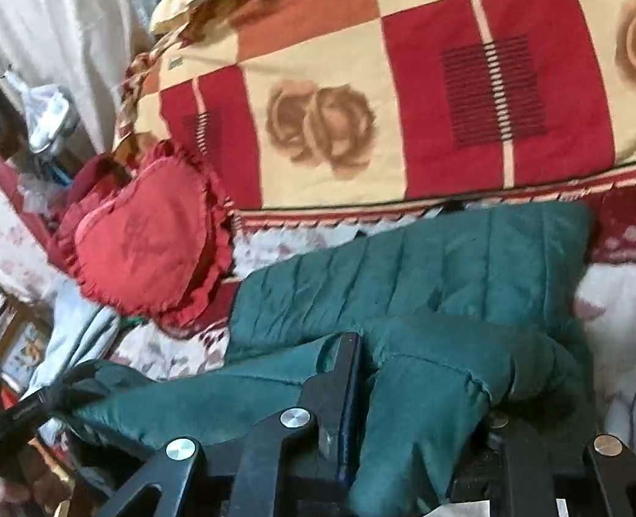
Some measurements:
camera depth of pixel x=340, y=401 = 87 mm.
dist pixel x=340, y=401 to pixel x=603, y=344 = 272 mm.
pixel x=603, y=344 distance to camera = 236 mm.
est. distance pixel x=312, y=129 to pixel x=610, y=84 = 427 mm.
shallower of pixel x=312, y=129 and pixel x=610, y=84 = Pixel x=610, y=84.
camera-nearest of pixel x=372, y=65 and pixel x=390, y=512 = Pixel x=390, y=512.
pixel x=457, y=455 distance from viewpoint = 70 mm.
